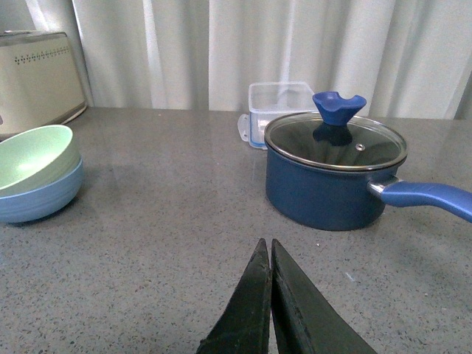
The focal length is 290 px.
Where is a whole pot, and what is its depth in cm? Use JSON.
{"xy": [335, 187], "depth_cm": 30.6}
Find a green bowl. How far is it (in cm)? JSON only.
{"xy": [40, 155], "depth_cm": 40.6}
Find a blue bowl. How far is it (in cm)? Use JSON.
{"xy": [38, 203], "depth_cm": 33.0}
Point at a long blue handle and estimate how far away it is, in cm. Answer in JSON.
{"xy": [450, 198], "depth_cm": 24.0}
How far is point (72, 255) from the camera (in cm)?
31.0
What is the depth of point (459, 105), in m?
0.690
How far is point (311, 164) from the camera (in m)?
0.302
